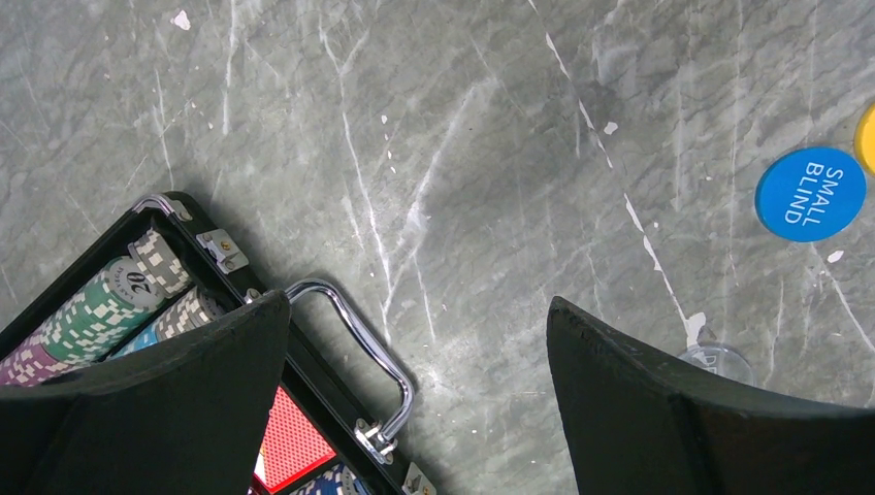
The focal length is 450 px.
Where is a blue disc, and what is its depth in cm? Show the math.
Location: (812, 185)
Edges: (811, 147), (811, 240)
Span in the image = 240 - 147 = 93 px
Physical span ≈ 4.9 cm
Distance from the camera = focal length * physical span / span in the image = 450 * 4.9 / 93 = 23.7 cm
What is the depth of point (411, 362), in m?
0.29
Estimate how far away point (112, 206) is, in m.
0.30
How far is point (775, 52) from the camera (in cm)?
22.6
